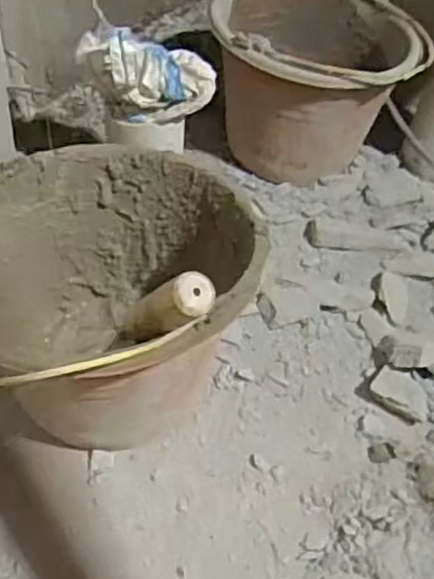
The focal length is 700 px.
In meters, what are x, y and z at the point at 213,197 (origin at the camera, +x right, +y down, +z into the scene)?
(-0.003, -0.090, 0.692)

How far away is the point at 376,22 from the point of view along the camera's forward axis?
3.381 ft

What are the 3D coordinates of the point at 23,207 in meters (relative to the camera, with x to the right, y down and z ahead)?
(-0.185, -0.078, 0.684)

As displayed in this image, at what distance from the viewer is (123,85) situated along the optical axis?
28.26 inches

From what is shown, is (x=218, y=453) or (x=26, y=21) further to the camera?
(x=26, y=21)

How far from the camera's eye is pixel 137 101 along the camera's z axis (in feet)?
2.432

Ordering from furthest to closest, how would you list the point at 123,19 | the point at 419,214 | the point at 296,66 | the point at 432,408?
the point at 123,19, the point at 419,214, the point at 296,66, the point at 432,408

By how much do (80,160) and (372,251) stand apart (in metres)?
0.413

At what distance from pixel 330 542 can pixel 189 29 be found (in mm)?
926

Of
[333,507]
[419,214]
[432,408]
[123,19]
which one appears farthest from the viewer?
[123,19]

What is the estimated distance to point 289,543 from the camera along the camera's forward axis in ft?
2.048

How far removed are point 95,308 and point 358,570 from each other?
15.38 inches

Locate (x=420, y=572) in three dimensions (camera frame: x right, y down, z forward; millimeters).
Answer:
(179, 249, 602)

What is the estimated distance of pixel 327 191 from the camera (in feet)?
3.313

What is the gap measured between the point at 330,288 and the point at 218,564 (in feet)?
1.200

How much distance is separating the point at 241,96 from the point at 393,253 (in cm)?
29.1

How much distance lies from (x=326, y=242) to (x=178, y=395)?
14.68 inches

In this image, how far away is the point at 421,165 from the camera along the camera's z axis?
1041mm

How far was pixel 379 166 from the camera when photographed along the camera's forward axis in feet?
3.456

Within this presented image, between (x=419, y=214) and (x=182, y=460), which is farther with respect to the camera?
(x=419, y=214)

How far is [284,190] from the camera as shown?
101.5cm

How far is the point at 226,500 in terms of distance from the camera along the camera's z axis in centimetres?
64.9

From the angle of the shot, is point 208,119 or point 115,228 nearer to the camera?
point 115,228
